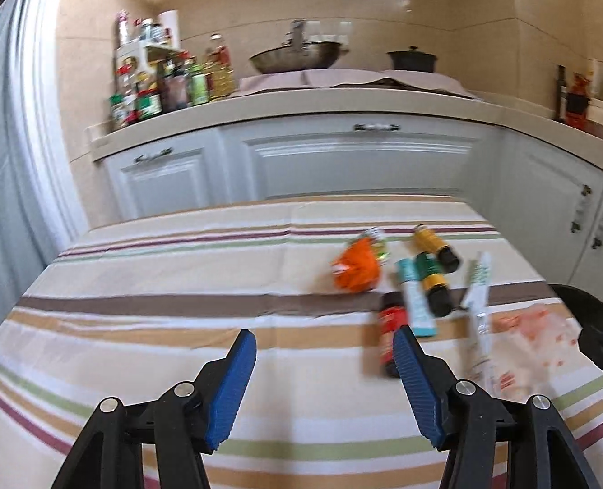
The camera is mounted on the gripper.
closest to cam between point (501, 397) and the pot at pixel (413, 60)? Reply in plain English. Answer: It's point (501, 397).
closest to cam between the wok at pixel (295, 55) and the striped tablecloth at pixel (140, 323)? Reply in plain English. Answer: It's the striped tablecloth.
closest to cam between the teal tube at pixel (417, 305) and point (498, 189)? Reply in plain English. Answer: It's the teal tube at pixel (417, 305).
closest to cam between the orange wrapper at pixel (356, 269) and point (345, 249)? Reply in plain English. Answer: It's the orange wrapper at pixel (356, 269).
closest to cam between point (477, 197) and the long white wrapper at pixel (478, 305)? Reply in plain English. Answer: It's the long white wrapper at pixel (478, 305).
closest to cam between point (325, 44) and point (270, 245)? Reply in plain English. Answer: It's point (270, 245).
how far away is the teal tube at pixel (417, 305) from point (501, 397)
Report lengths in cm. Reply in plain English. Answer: I get 10.8 cm.
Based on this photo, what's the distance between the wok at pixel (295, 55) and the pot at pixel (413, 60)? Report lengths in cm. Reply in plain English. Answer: Roughly 41.4 cm in a straight line.
